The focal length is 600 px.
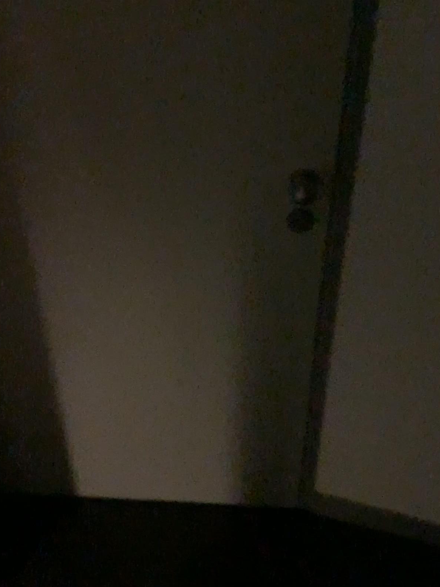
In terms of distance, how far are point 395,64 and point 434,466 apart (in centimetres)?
98

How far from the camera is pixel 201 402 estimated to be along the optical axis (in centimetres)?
153

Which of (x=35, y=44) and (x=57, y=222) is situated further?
(x=57, y=222)

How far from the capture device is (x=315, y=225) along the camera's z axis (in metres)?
1.22

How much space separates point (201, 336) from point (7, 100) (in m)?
0.65

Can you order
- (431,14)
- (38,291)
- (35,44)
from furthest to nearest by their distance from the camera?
1. (38,291)
2. (35,44)
3. (431,14)

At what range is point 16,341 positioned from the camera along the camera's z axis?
1.45 metres

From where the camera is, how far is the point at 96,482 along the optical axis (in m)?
1.74

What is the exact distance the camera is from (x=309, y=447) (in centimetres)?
161

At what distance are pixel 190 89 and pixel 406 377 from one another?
0.80 m

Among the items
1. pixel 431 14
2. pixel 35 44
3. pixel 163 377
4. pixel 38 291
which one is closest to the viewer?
pixel 431 14

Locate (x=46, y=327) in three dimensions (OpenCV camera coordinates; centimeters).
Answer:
(-41, 8, 141)

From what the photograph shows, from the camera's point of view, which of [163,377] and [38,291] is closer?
[38,291]

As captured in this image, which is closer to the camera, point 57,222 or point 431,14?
point 431,14

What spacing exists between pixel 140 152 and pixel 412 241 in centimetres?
56

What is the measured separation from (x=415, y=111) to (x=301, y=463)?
98 cm

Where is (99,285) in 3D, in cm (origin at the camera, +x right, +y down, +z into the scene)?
(-27, -2, 133)

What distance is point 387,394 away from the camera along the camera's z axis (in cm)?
144

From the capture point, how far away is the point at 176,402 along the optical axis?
1531 millimetres

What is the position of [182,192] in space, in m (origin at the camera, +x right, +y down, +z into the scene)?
(-0.07, -0.20, 1.19)

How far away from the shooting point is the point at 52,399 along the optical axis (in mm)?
1555

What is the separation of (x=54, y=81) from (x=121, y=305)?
512 mm

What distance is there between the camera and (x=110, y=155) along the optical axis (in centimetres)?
115
